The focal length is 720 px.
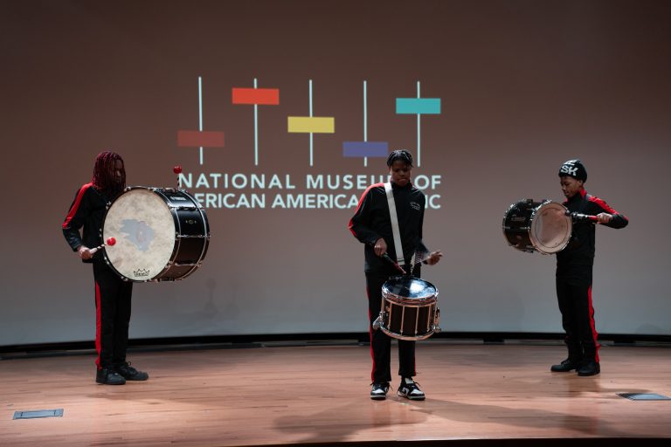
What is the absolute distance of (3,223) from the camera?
626cm

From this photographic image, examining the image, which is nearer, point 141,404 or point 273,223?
point 141,404

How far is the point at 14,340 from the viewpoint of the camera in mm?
6309

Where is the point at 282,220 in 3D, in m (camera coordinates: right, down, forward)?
(-0.50, -0.03, 6.79)

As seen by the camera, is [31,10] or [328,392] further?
[31,10]

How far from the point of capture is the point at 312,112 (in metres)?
6.76

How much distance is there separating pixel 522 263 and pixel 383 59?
237 cm

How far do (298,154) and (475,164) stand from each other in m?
1.71

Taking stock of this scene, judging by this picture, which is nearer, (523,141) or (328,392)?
(328,392)

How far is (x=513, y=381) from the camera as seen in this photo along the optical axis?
507 cm

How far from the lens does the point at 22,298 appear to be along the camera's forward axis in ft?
20.8

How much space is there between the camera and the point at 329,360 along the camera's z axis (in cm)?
600

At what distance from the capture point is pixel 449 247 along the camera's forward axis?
696cm

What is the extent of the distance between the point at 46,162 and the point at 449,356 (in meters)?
3.86

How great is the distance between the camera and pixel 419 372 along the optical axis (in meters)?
5.39

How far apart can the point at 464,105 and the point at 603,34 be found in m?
1.52

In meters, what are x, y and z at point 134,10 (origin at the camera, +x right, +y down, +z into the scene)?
(-1.80, -1.91, 6.48)

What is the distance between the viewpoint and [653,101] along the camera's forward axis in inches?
275

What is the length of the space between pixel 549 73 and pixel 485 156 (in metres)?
1.02

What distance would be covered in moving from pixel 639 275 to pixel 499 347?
5.34 ft

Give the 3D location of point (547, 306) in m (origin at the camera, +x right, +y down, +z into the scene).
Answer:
(2.06, 0.81, 7.02)
